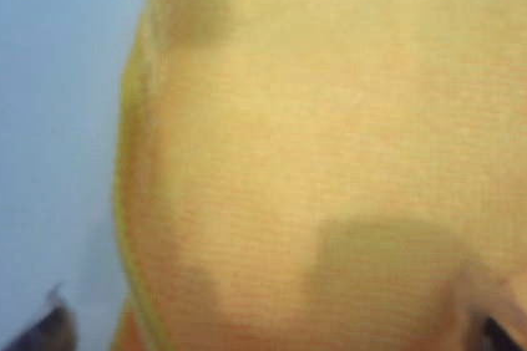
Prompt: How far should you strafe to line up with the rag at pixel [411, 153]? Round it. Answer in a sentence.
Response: The sideways correction needed to align the end effector with the rag at pixel [411, 153] is 3 cm to the right.

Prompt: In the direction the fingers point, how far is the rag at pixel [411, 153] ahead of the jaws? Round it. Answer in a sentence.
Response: In the pointing direction, the distance still to close between the jaws and the rag at pixel [411, 153] is 4 cm.

